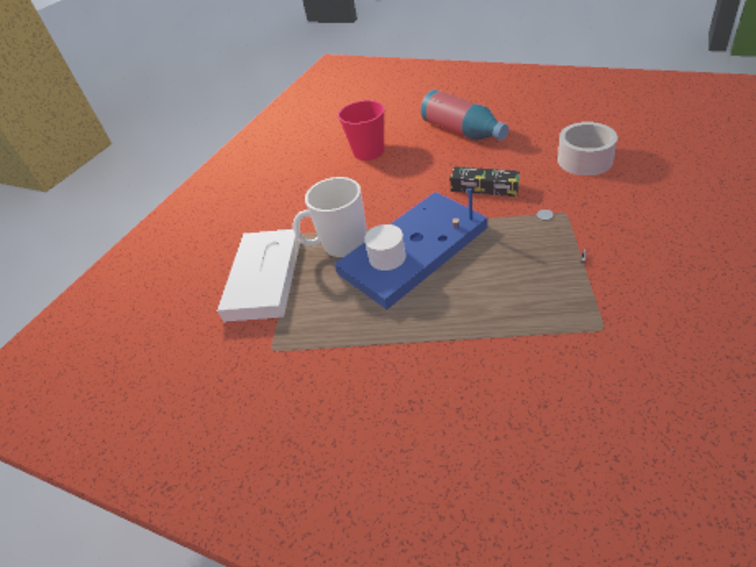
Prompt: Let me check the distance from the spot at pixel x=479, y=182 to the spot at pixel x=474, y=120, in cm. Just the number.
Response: 15.6

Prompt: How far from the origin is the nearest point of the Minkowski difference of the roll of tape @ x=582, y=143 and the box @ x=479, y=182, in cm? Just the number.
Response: 8.6

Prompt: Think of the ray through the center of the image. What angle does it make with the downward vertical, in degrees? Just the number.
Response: 45

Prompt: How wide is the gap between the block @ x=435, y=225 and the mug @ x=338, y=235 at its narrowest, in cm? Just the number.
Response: 0.8

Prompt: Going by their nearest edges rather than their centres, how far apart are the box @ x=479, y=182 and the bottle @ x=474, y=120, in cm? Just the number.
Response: 9.7

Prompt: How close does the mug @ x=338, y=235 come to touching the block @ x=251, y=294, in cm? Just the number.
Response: 1.6

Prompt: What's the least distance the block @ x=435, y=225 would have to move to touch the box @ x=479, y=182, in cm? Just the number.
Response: 3.5

